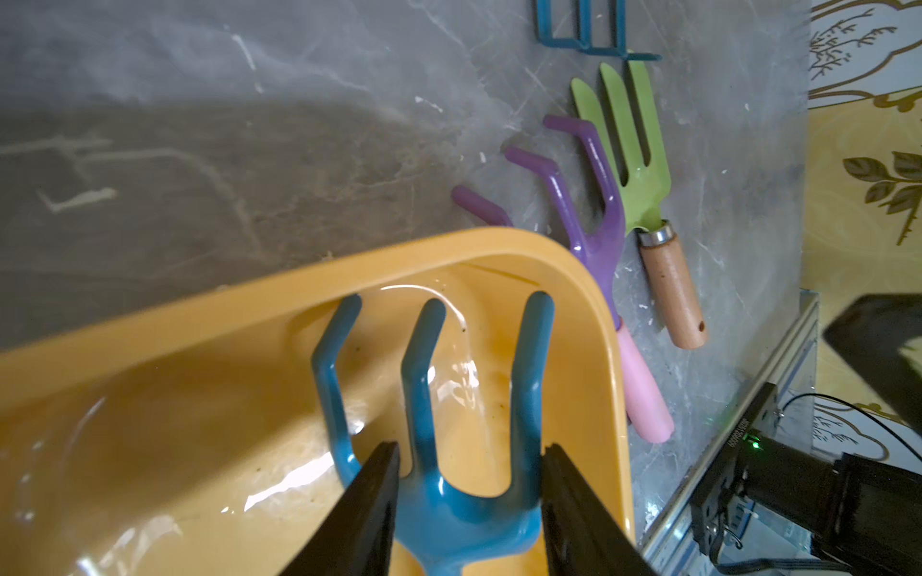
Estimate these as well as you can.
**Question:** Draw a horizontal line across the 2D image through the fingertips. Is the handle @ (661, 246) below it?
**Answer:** No.

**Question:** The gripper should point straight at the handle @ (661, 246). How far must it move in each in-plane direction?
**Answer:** Right by 12.8 cm, up by 1.2 cm.

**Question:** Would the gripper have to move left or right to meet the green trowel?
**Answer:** Right.

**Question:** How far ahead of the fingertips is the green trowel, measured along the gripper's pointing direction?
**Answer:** 15.0 cm.

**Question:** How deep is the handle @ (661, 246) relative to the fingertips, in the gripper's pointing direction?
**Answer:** 13.2 cm.

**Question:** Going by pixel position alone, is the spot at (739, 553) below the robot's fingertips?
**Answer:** Yes.

